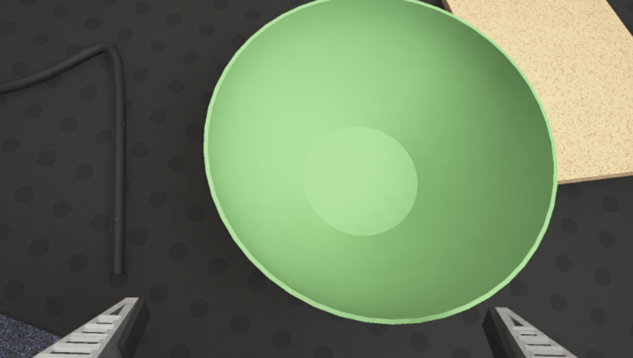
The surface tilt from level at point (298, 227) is 44 deg.
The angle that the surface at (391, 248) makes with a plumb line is 47 deg.
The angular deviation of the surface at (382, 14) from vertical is 21 deg.
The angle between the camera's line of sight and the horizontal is 71 deg.
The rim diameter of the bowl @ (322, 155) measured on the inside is 146 millimetres.
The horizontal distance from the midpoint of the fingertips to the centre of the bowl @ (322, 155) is 76 millimetres.
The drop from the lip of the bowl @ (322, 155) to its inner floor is 56 millimetres.
